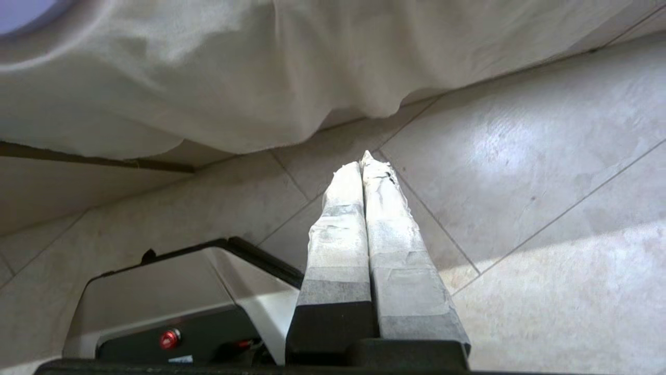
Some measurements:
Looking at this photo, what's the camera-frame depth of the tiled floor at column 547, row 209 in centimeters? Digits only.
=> 67.0
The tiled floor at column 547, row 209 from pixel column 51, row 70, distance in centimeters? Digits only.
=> 77.8
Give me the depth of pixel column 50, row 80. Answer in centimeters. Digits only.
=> 27.6
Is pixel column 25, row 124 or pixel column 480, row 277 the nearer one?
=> pixel column 25, row 124
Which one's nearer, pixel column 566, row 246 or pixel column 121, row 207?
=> pixel column 566, row 246
